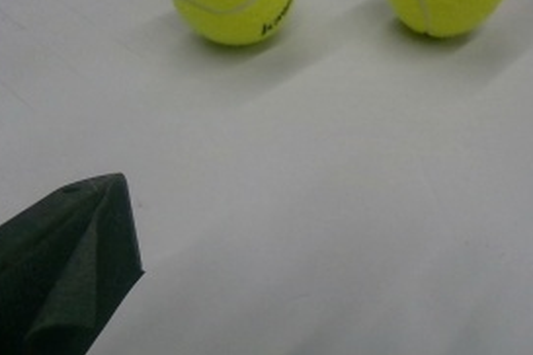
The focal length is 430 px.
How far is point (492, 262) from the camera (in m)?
0.153
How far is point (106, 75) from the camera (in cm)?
21.7
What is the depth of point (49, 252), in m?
0.064
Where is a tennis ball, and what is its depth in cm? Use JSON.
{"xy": [235, 12], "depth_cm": 20.2}
